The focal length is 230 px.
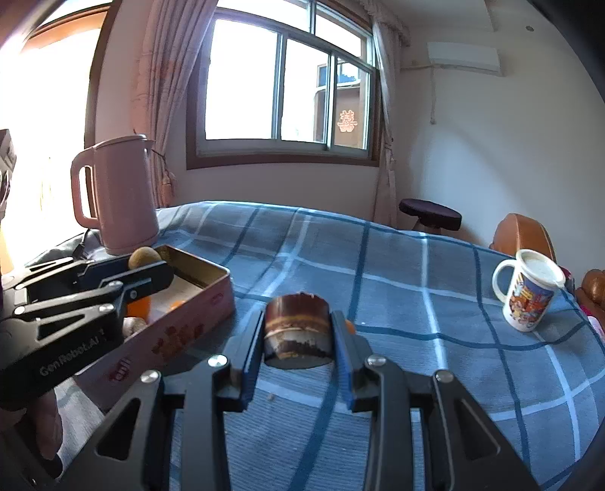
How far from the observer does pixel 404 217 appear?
2.22 meters

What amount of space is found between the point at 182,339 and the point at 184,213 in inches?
14.04

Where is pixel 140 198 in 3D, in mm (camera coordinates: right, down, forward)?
(-301, -117, 368)

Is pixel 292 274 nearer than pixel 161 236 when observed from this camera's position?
Yes

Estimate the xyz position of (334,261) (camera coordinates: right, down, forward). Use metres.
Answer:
(0.060, 0.005, 0.350)

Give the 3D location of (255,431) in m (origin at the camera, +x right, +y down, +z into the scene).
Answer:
(-0.029, 0.125, 0.131)

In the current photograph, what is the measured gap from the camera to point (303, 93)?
1.42 m

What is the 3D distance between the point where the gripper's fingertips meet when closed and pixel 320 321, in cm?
3.0

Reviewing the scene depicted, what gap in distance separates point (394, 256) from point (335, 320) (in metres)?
0.28

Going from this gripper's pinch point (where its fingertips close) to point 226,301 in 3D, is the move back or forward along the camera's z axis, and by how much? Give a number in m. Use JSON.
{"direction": "forward", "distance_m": 0.111}

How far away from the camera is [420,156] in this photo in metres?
2.06

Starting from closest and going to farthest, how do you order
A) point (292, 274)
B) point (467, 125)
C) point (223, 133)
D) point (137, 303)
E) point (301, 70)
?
point (137, 303)
point (292, 274)
point (223, 133)
point (301, 70)
point (467, 125)

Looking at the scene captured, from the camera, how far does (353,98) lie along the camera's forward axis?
1809 millimetres

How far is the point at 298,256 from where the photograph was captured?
1.185ft

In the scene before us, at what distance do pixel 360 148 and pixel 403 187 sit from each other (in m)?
0.73

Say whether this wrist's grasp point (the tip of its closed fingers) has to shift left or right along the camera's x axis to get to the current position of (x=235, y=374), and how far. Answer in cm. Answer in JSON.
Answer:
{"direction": "left", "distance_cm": 2.2}

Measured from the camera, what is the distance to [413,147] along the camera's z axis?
81.75 inches

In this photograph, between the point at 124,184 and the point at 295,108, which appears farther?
the point at 295,108

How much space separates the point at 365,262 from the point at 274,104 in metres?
1.43

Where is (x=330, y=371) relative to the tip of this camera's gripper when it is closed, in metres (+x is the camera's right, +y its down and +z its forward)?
(0.030, 0.064, 0.058)

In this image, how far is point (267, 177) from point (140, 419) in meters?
1.47

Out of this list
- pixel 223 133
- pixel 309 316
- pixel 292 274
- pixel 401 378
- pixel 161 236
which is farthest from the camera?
pixel 223 133

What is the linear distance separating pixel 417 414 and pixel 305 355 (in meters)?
0.11

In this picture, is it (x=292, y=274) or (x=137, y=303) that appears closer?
(x=137, y=303)

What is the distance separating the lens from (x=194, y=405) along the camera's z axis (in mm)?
53

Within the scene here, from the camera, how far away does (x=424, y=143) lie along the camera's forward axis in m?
1.97

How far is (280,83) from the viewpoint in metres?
1.22
